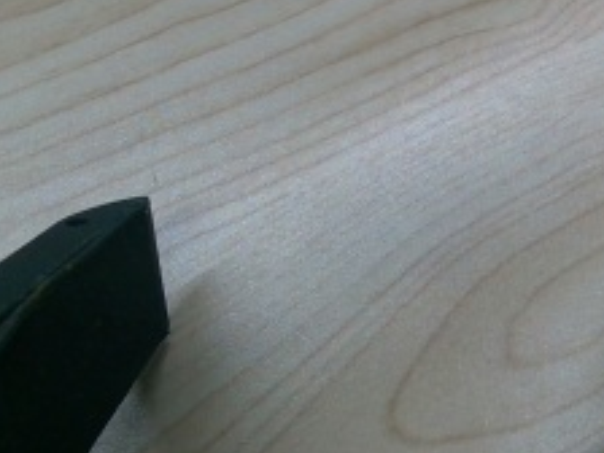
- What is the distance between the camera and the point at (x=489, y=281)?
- Its depth is about 62 millimetres.
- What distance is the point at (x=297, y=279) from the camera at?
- It's 66 millimetres away.
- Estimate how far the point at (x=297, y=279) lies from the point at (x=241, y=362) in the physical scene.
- Around 11 millimetres.
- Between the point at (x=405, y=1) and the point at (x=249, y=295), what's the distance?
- Around 46 millimetres.
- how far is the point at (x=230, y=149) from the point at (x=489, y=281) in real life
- That's roughly 35 millimetres.
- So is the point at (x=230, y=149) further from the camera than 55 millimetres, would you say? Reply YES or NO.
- YES
